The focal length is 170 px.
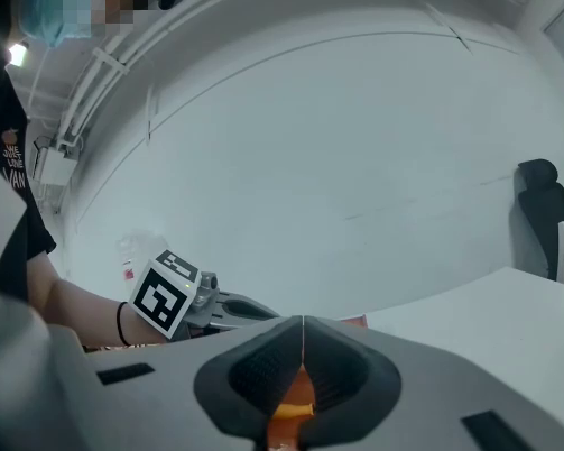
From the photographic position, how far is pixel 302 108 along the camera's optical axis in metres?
0.756

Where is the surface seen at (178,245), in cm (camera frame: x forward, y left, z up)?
(100.5, 65.0, -11.8)

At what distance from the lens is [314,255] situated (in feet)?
2.421

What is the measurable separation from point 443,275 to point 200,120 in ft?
5.241

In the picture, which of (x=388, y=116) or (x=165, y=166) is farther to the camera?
(x=165, y=166)

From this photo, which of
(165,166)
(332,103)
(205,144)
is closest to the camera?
(332,103)

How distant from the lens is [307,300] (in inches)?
29.46

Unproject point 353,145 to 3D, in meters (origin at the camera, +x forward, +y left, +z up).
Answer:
(0.680, -0.314, 0.367)

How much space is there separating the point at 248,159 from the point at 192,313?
0.796 metres

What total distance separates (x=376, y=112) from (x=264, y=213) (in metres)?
0.729

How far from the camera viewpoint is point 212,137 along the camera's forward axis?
92.0cm

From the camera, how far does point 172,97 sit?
1.091 meters

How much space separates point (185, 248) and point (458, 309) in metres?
1.263

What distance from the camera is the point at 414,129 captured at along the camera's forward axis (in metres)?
0.585

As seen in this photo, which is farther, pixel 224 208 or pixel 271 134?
pixel 224 208

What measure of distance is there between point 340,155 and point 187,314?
30.17 inches

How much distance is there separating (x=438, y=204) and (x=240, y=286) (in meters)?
1.045

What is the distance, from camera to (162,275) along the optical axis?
15.9cm

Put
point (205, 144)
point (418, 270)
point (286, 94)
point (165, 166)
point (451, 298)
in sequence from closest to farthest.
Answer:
point (451, 298), point (418, 270), point (286, 94), point (205, 144), point (165, 166)

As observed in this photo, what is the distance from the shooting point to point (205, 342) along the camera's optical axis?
0.069 m

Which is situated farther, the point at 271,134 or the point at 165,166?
the point at 165,166

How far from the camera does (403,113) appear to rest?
599mm

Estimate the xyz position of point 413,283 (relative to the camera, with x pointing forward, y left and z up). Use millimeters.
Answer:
(593, -577, -259)
